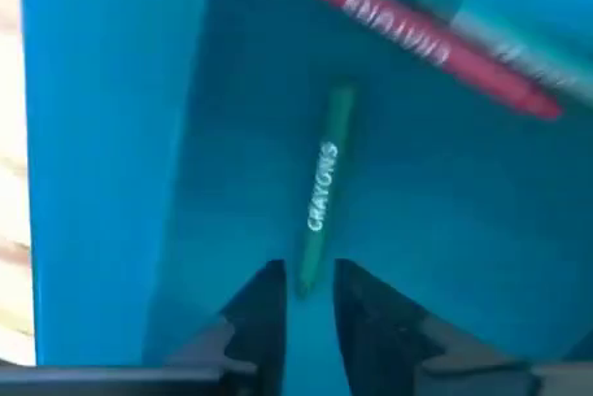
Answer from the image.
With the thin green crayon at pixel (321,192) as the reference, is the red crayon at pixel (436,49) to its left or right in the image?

right

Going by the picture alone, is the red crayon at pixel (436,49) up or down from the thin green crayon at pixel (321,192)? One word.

up

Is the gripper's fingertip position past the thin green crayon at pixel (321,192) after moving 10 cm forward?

yes

